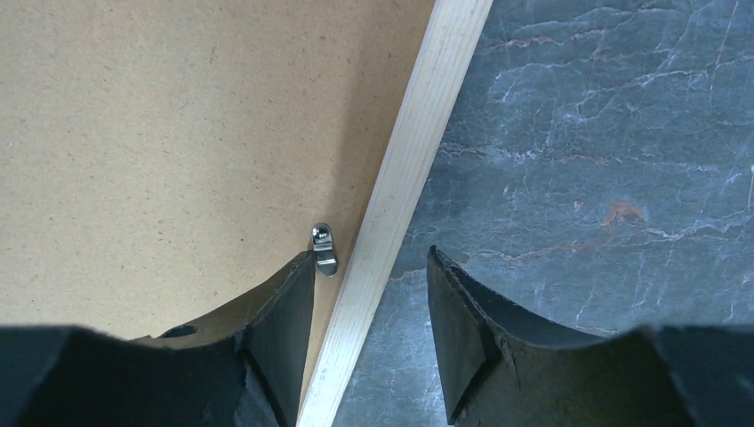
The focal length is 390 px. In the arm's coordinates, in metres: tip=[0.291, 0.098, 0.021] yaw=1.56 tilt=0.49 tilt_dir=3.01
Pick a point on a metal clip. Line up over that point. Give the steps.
Metal clip: at (323, 245)
Where the gripper would land: (369, 243)
Gap right in the image ~ -0.019 m
Gap up in the image ~ 0.000 m
Image right, in the arm's axes = (cos(yaw), sin(yaw)) = (cos(1.56), sin(1.56)) = (0.011, 1.000)
Image up, in the arm's axes = (-sin(yaw), cos(yaw)) = (-1.000, 0.011)
Move = gap right * image right + gap up * image up = -0.019 * (0.011, 1.000) + 0.000 * (-1.000, 0.011) = (0.000, -0.019) m
Target = tip + move = (0.291, 0.098) + (0.000, -0.019) = (0.291, 0.079) m
Distance to move = sqrt(0.000**2 + (-0.019)**2) = 0.019 m
Lined up already (within 0.02 m)? 0.019 < 0.02, so yes
